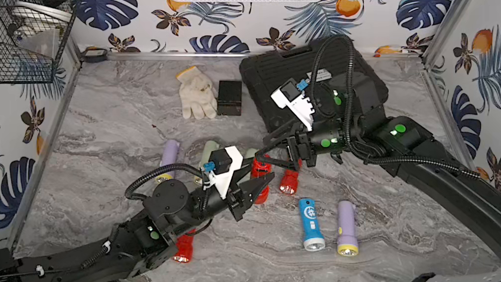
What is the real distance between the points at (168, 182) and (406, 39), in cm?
100.9
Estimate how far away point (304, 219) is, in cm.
87.4
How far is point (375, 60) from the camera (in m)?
1.25
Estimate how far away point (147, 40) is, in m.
1.25
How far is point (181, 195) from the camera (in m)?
0.58
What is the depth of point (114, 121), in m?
1.08
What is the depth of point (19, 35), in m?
0.86
